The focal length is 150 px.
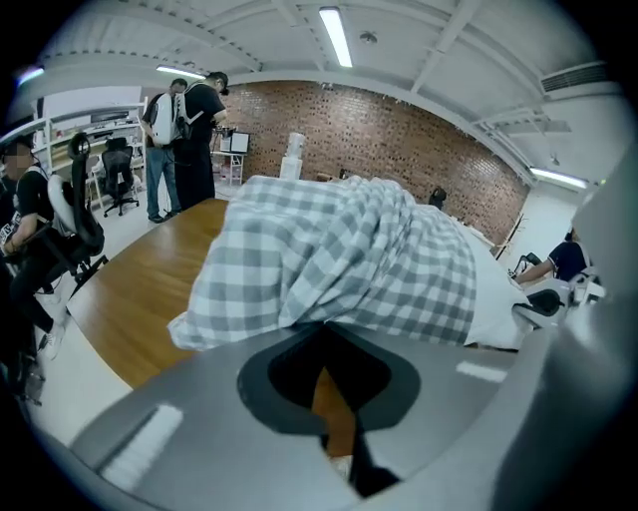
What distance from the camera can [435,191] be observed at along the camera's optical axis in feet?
5.614

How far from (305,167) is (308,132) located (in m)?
0.689

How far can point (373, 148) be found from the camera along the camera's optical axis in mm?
2394

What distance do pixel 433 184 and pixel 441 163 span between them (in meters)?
0.445

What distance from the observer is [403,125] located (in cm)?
206.4

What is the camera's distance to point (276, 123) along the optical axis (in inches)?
96.44

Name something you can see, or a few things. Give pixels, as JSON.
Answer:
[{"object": "checked pillowcase", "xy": [339, 260]}]

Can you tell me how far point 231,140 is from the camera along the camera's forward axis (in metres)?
2.398

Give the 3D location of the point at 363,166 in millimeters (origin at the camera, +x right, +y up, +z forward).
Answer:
(782, 1580, 2587)

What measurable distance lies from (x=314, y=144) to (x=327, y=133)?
0.322 metres

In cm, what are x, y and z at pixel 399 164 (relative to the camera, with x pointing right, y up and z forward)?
(144.3, 160.2, 242.1)

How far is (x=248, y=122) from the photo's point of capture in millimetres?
2492

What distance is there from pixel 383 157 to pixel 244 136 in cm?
279.2

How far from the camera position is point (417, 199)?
2.634m

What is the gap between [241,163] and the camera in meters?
2.882
